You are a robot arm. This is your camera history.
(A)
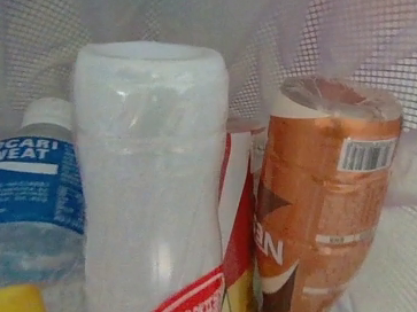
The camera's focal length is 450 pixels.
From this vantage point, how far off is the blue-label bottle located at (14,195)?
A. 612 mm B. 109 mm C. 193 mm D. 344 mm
C

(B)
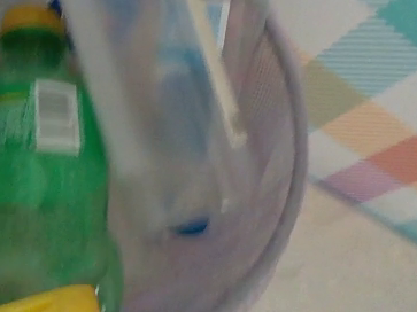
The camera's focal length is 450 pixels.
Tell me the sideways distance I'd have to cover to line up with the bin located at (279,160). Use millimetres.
13 mm right

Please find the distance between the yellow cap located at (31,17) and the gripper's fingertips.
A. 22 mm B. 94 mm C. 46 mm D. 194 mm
D

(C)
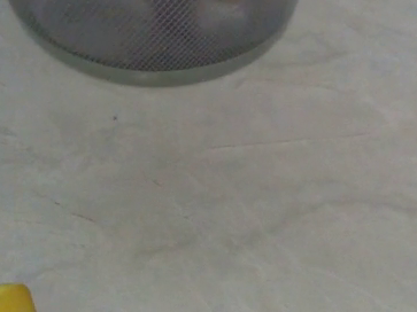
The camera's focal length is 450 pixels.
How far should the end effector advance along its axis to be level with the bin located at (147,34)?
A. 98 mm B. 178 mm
B

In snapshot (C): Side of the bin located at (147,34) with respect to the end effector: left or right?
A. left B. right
A

